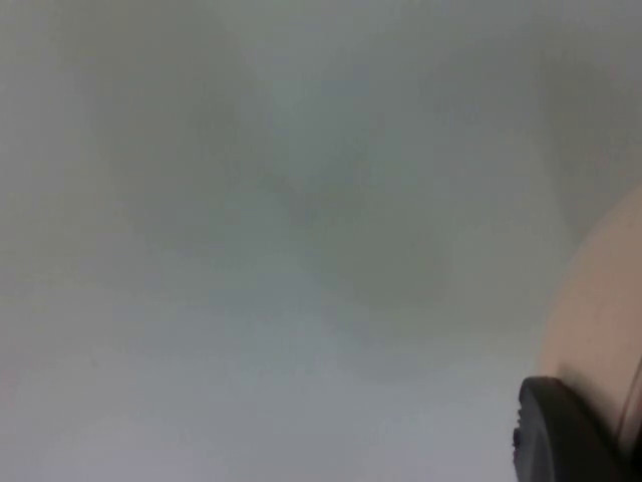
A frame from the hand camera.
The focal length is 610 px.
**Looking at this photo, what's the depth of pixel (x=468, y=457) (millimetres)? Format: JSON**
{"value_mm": 257}

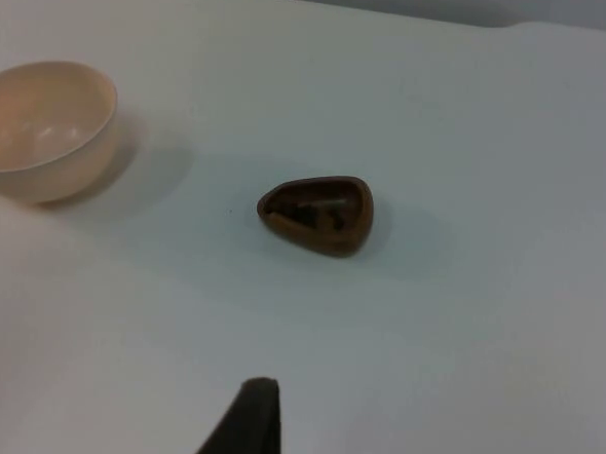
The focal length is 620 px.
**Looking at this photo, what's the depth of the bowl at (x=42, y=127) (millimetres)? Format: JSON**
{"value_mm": 594}

